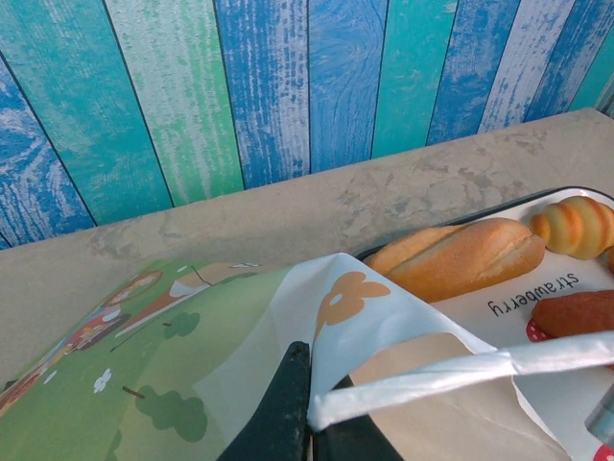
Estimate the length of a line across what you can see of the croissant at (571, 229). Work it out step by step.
True span ≈ 6.2 cm
Edges: (571, 197), (571, 255)
Span in pixels = 255 − 197 = 58 px
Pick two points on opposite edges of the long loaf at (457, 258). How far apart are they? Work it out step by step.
True span ≈ 6.6 cm
Edges: (448, 227), (467, 292)
Span in pixels = √((467 − 448)² + (292 − 227)²) = 68 px
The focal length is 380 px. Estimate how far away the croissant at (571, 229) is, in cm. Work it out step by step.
Distance = focal length × true span / span in pixels = 380 × 6.2 / 58 = 40.6 cm
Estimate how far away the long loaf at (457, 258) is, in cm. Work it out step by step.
Distance = focal length × true span / span in pixels = 380 × 6.6 / 68 = 36.9 cm
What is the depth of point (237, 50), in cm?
38.9
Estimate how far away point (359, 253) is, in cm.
41.3
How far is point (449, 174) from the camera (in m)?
0.506
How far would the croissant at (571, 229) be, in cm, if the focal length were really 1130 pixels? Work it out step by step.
Distance = focal length × true span / span in pixels = 1130 × 6.2 / 58 = 120.8 cm
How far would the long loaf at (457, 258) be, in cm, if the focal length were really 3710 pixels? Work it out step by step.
Distance = focal length × true span / span in pixels = 3710 × 6.6 / 68 = 360.1 cm
